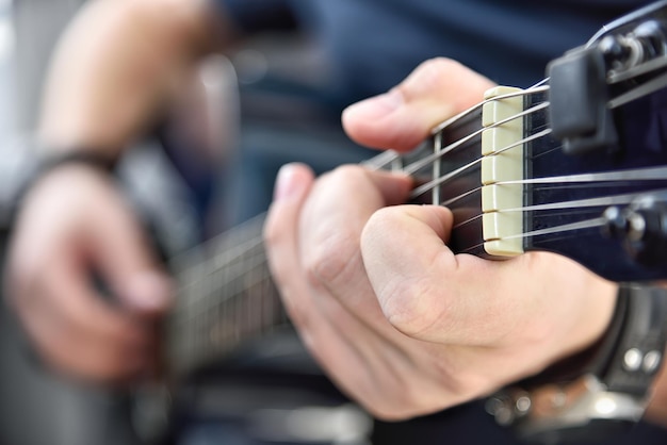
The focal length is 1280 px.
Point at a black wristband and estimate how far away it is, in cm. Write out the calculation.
Location: (54, 165)
Edge pixels: (12, 199), (109, 155)
Apparent span = √((109 − 12)² + (199 − 155)²) = 107 px
Real span ≈ 6.5 cm
Depth = focal length × real span / apparent span = 1280 × 6.5 / 107 = 77.8 cm
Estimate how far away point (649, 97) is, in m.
0.270
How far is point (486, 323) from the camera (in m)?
0.308
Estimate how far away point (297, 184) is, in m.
0.380
